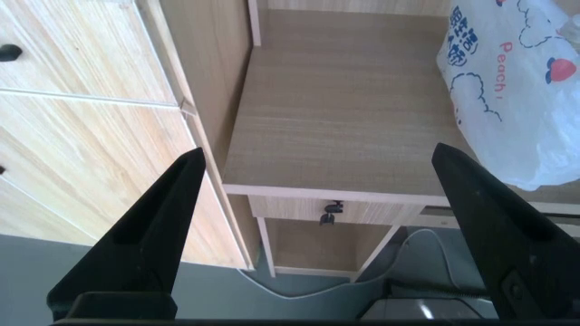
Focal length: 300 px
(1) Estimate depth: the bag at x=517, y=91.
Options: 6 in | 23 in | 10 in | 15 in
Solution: 15 in
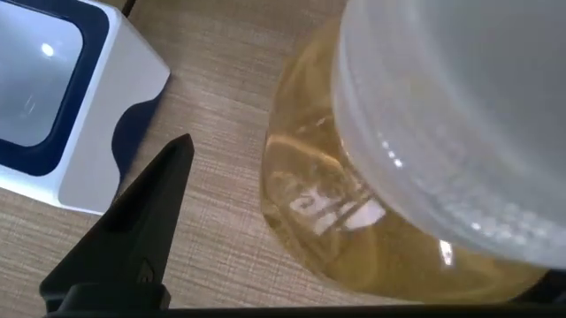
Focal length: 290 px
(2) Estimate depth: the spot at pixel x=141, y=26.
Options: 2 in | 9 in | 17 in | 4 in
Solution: 9 in
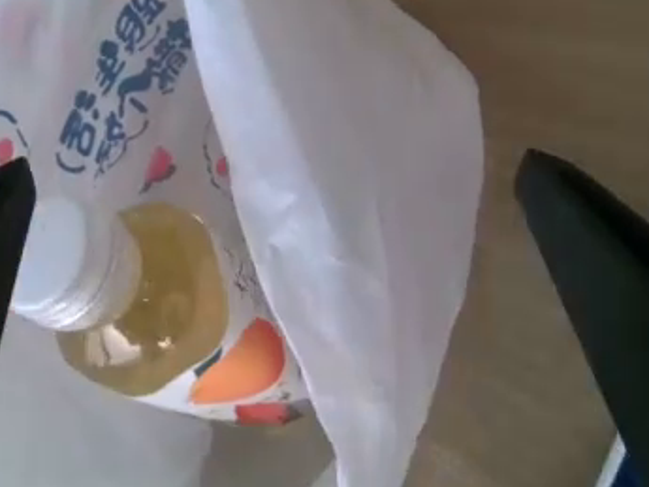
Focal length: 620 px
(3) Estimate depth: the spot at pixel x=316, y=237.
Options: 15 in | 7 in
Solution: 7 in
